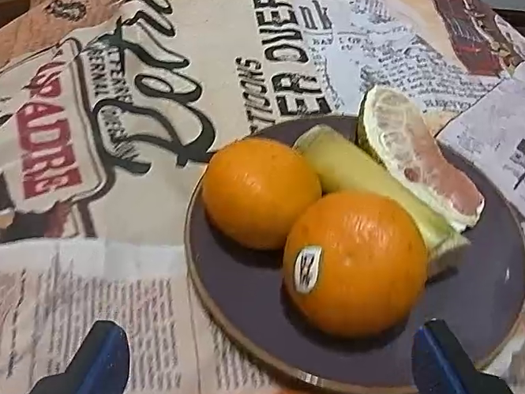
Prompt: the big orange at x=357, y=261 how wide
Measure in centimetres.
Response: 6.5 cm.

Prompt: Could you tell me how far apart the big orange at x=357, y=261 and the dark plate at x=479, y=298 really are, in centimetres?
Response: 9.5 cm.

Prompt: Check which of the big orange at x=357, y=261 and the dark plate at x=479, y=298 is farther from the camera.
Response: The dark plate.

